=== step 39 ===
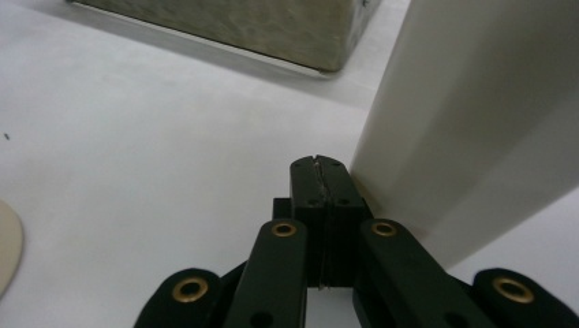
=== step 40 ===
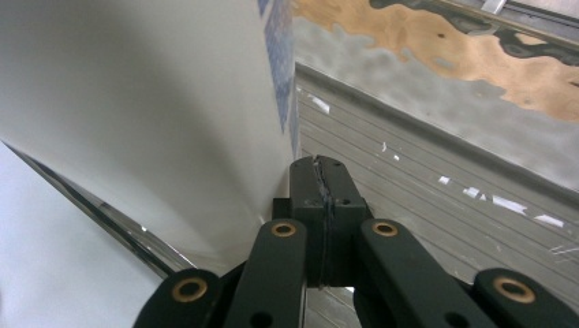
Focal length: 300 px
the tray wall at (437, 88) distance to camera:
6.5 inches
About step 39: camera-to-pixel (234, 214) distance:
5.7 inches
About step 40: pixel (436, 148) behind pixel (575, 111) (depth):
1.8 inches
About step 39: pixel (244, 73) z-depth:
8.0 inches
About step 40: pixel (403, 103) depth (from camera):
7.4 inches
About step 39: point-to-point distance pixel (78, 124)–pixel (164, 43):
3.4 inches
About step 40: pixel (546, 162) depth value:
6.3 inches
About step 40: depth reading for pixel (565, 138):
5.7 inches
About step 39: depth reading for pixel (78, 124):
7.0 inches
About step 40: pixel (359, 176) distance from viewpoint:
6.8 inches
